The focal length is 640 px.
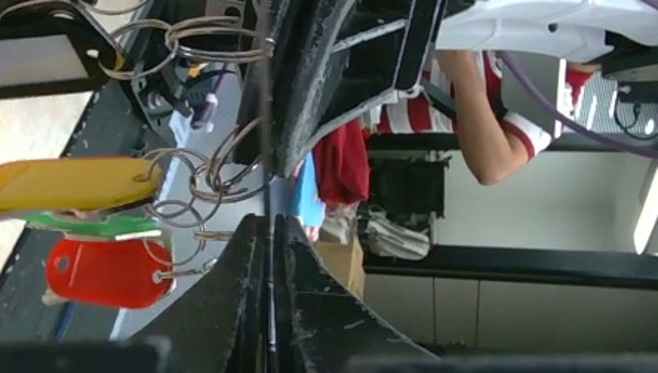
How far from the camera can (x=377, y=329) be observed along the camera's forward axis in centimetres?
8.5

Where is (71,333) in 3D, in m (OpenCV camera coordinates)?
(-0.158, 0.091, 0.387)

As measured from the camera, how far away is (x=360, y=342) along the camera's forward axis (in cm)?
8.0

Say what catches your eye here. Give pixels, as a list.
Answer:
- thin wire [268, 62]

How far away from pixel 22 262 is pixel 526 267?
4183 millimetres

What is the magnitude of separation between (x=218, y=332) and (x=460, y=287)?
170.54 inches

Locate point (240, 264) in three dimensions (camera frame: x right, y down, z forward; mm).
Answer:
(-15, 13, 106)

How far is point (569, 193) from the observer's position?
4608mm

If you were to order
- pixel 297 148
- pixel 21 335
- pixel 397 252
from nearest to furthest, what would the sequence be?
1. pixel 297 148
2. pixel 21 335
3. pixel 397 252

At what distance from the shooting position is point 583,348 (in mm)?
4360

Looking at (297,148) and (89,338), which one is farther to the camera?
(89,338)

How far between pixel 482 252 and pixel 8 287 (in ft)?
13.59

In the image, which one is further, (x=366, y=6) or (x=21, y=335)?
(x=21, y=335)

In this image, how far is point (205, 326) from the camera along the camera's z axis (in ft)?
0.27

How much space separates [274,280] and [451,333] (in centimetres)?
446.3

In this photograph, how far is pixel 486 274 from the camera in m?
4.25

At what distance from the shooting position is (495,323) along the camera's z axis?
4.34 meters

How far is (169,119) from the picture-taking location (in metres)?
0.50
